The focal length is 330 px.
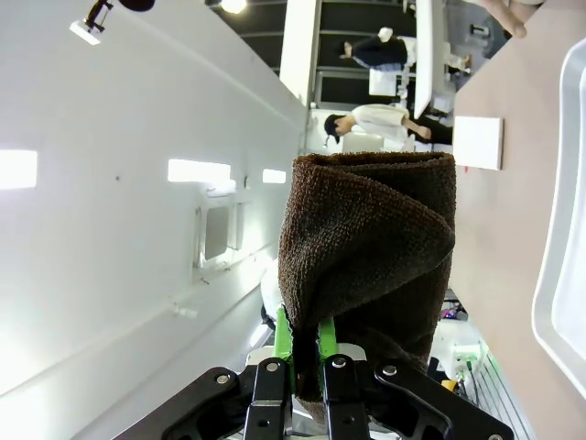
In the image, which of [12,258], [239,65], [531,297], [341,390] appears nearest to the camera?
[341,390]

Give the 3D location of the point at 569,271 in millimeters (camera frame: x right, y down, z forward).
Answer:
(334, 54, 301)

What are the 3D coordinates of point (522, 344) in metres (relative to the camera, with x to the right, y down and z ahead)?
(0.344, 0.176, 0.396)

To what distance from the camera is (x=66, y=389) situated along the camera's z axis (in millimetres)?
1581

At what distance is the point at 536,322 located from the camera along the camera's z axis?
32.7 centimetres

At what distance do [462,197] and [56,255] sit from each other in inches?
77.13

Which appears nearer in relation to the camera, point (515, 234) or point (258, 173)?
point (515, 234)

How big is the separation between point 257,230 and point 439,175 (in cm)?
432.3

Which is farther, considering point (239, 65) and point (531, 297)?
point (239, 65)

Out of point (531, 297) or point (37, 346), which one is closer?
point (531, 297)

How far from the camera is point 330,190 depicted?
0.405 feet

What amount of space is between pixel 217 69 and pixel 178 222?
150.9cm

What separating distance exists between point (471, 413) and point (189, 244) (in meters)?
2.997

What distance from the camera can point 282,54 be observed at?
543.8cm

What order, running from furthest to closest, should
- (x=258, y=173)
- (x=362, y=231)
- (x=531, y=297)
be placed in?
(x=258, y=173), (x=531, y=297), (x=362, y=231)

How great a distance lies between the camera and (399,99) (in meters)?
5.050

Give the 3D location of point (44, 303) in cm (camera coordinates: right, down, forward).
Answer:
(-139.2, 43.1, 147.1)

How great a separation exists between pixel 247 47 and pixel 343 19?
295.7 centimetres

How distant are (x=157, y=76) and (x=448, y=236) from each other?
100.68 inches

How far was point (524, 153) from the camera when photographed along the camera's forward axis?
0.471 metres

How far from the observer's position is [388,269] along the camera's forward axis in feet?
0.414

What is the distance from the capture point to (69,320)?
5.425 ft

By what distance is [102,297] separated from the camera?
1.930 metres
